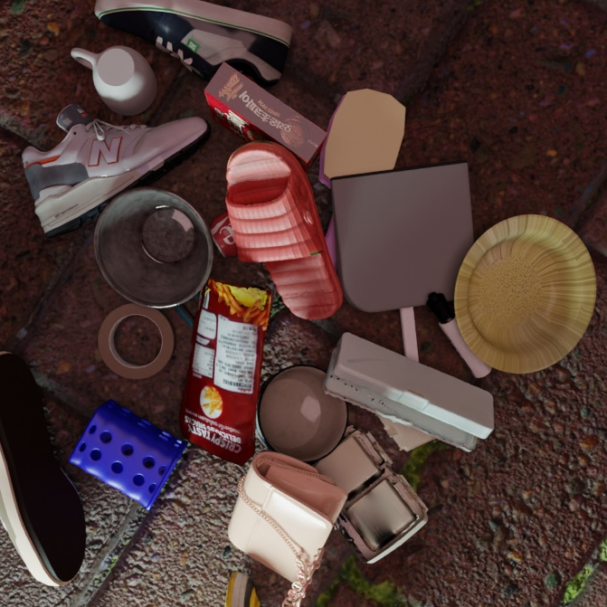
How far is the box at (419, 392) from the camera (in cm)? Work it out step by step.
Edges: (330, 360), (493, 428)
Physical size parallel to the image plane ≈ 20.7 cm
Size in pixels = √((493 − 330)² + (428 − 360)²) = 177 px
Focal length ≈ 830 px
Distance from the camera = focal length × physical size ÷ size in pixels = 830 × 20.7 ÷ 177 = 97.1 cm
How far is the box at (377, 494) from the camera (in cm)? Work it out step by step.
Edges: (332, 450), (403, 543)
Physical size parallel to the image plane ≈ 14.1 cm
Size in pixels = √((403 − 332)² + (543 − 450)²) = 117 px
Distance from the camera = focal length × physical size ÷ size in pixels = 830 × 14.1 ÷ 117 = 100.0 cm
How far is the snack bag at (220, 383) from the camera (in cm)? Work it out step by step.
Edges: (233, 285), (215, 456)
Physical size parallel to the image plane ≈ 20.1 cm
Size in pixels = √((233 − 215)² + (456 − 285)²) = 172 px
Distance from the camera = focal length × physical size ÷ size in pixels = 830 × 20.1 ÷ 172 = 97.0 cm
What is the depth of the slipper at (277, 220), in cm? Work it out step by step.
Edges: (251, 142), (303, 319)
Physical size parallel to the image plane ≈ 20.7 cm
Size in pixels = √((303 − 251)² + (319 − 142)²) = 184 px
Distance from the camera = focal length × physical size ÷ size in pixels = 830 × 20.7 ÷ 184 = 93.4 cm
